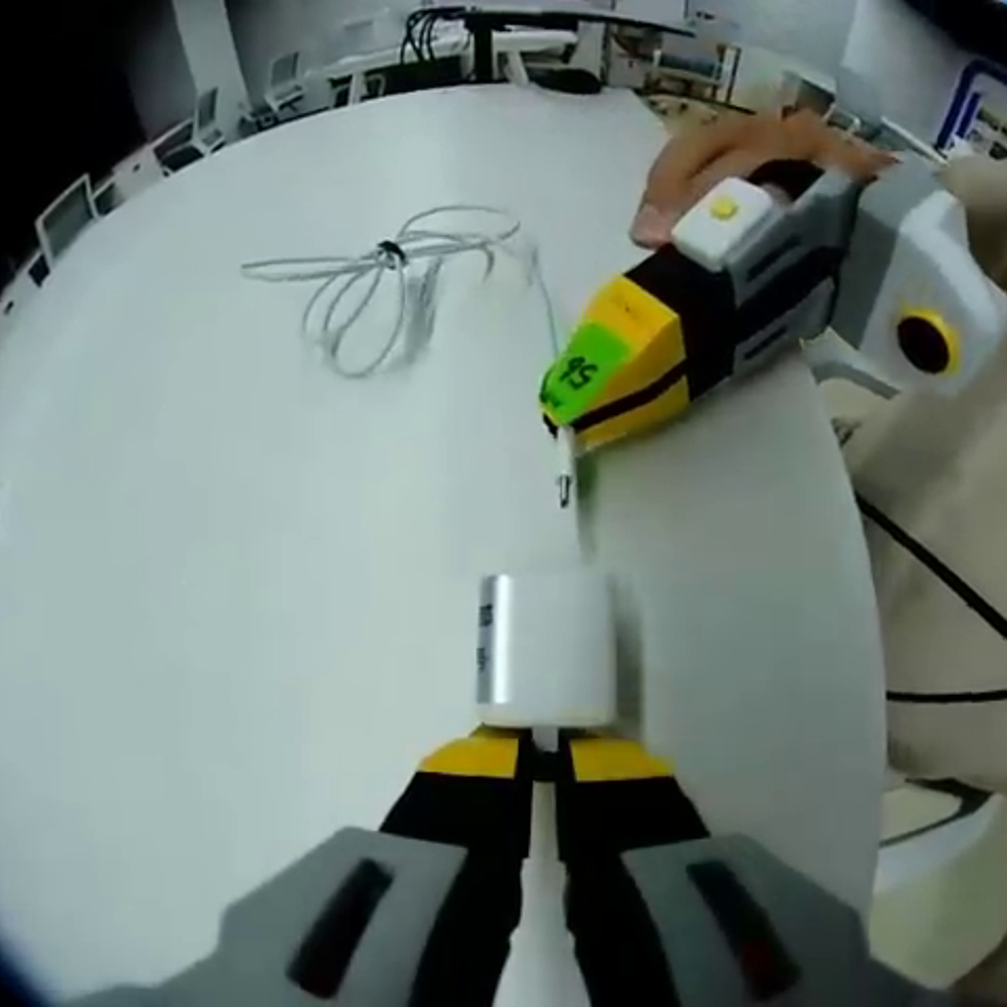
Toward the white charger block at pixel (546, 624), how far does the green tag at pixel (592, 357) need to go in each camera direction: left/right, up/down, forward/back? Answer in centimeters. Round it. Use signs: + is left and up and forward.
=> [1, -7, -3]
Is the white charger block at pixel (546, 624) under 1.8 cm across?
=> no
